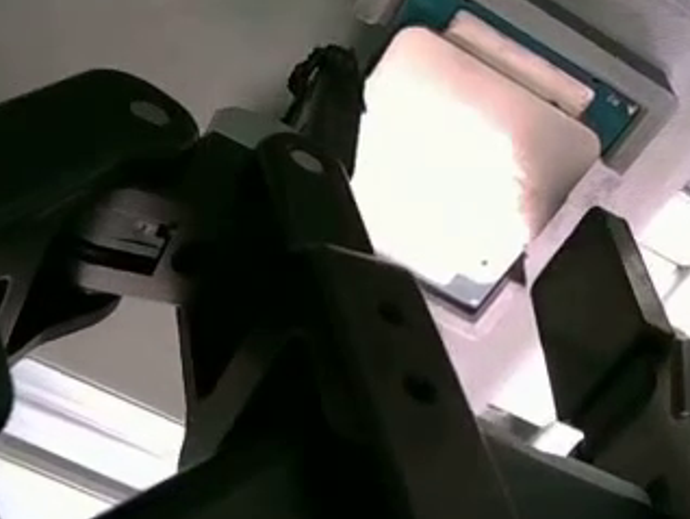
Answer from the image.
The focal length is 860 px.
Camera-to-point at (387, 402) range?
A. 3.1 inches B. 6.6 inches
A
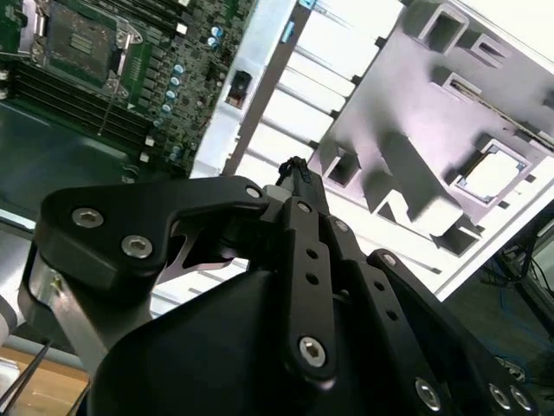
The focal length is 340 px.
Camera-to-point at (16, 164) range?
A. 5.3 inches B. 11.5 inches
B
